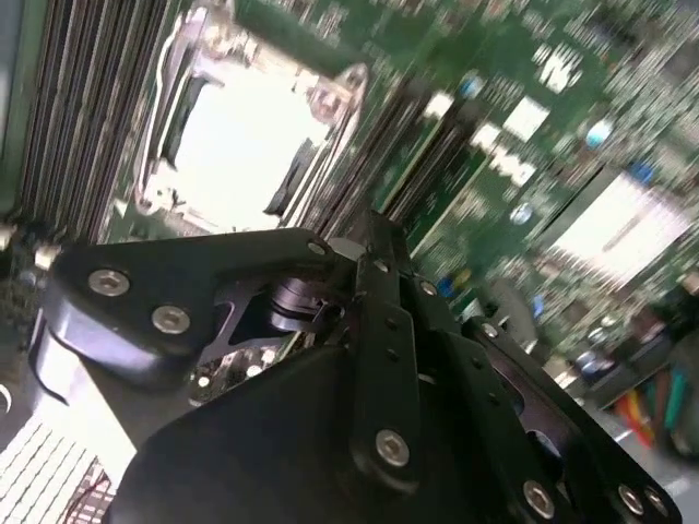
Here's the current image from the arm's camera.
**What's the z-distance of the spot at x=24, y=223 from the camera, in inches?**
7.8 in

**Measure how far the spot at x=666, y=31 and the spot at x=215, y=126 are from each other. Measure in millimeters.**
170 mm

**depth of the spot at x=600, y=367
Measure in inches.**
8.9 in

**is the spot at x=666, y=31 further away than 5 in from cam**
yes

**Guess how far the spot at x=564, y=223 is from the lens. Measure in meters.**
0.187 m

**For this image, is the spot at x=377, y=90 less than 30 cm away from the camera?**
yes

